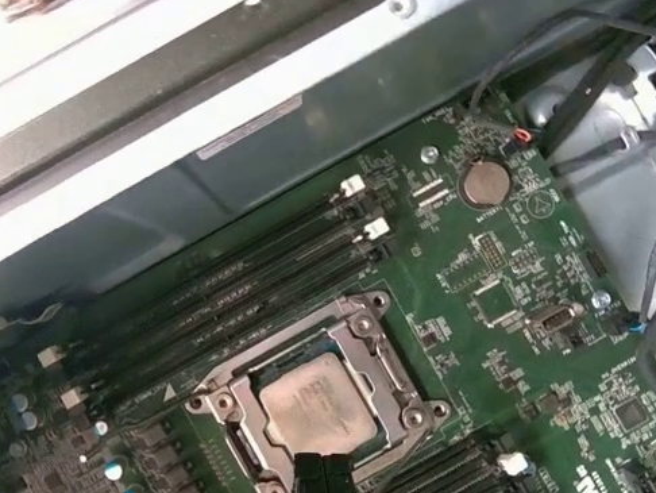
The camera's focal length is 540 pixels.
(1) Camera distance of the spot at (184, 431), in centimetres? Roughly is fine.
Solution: 23
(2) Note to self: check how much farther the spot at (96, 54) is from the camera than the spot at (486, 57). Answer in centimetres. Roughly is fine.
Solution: 4
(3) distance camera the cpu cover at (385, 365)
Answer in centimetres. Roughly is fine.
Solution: 23
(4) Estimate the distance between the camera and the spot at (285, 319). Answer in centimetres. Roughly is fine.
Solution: 24
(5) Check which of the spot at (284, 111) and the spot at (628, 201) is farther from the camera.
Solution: spot at (628, 201)
